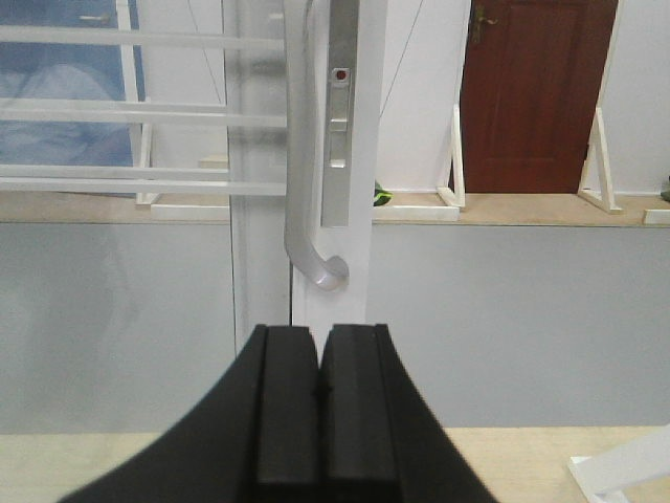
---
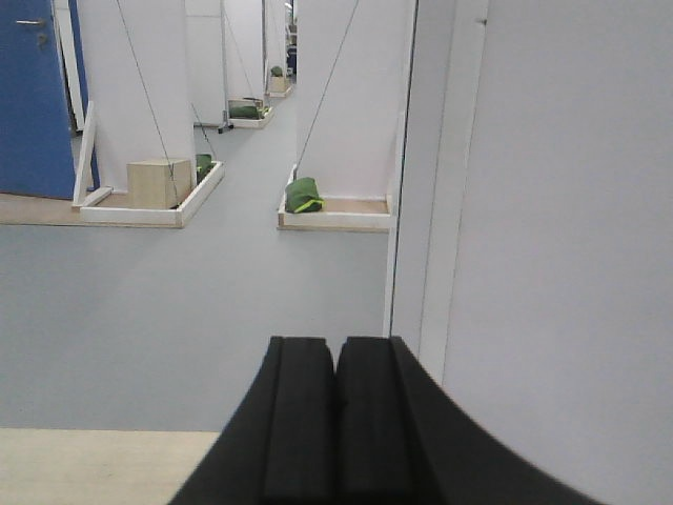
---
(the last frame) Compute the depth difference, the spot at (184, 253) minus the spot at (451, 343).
1883 millimeters
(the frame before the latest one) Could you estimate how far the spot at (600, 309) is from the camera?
2004 millimeters
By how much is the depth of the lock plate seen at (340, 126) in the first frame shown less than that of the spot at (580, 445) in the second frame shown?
119 millimeters
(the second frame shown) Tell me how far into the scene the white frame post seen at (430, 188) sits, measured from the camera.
520 millimeters
